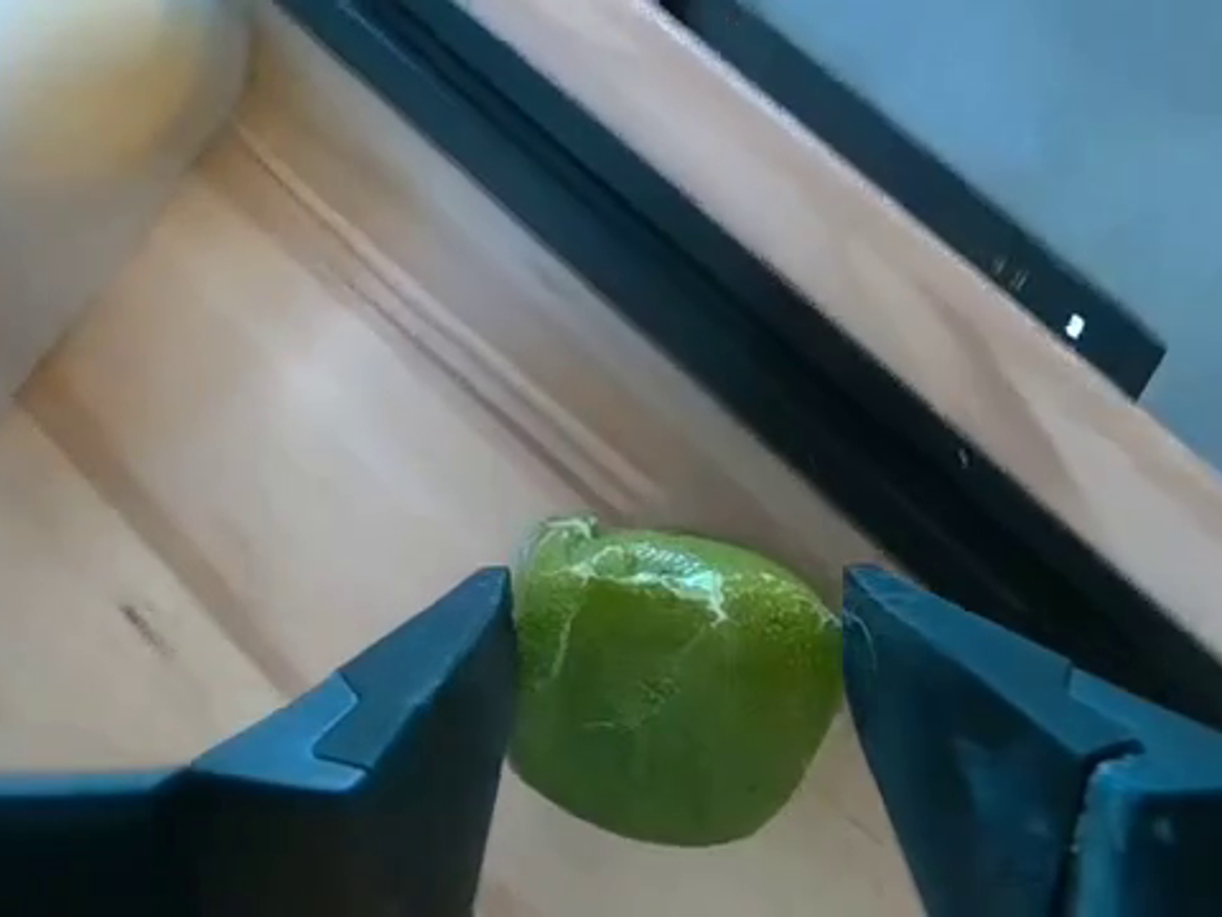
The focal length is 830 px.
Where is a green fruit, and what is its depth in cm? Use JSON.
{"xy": [673, 676], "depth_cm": 9.6}
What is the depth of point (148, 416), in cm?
15.9
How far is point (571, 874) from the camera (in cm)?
14.2
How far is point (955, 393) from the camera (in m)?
0.12
